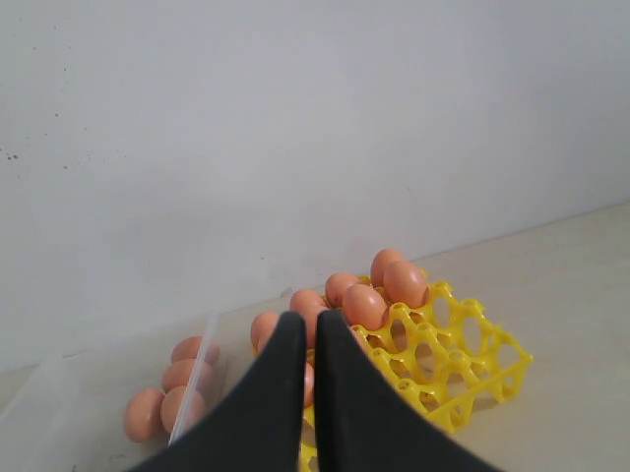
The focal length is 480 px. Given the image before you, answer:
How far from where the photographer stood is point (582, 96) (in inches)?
21.85

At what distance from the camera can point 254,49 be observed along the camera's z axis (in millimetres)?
575

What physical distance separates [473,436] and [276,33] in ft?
1.50

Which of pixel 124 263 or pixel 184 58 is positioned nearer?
pixel 184 58

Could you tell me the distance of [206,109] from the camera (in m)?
0.61

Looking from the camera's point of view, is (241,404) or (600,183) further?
(600,183)

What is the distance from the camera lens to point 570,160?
58.4 cm

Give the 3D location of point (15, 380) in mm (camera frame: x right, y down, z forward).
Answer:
(-487, 268, 800)

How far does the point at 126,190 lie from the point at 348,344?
637 mm

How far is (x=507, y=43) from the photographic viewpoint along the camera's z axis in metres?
0.54

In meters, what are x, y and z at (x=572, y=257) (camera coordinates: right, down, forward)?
(0.286, 0.046, 0.541)

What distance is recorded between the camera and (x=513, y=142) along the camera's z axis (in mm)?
584

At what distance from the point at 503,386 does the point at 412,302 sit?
10.2cm

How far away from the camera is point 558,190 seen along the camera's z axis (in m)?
0.60

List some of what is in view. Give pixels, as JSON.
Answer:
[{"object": "tray", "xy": [472, 355]}]

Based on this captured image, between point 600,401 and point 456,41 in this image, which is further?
point 456,41

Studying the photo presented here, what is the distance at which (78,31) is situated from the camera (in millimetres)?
593

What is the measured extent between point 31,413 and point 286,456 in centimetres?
64.5
